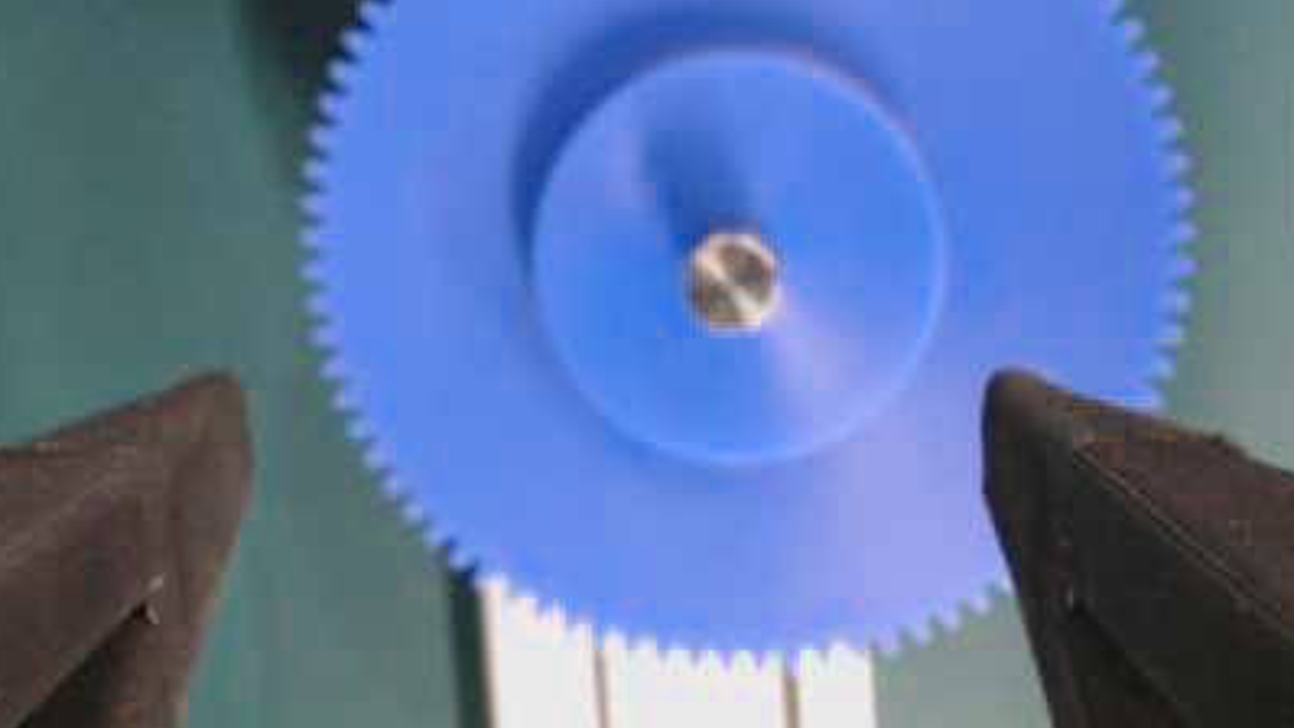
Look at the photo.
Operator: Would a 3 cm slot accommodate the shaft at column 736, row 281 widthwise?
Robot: Yes.
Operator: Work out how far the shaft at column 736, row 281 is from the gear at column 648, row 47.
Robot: 4.0 cm.
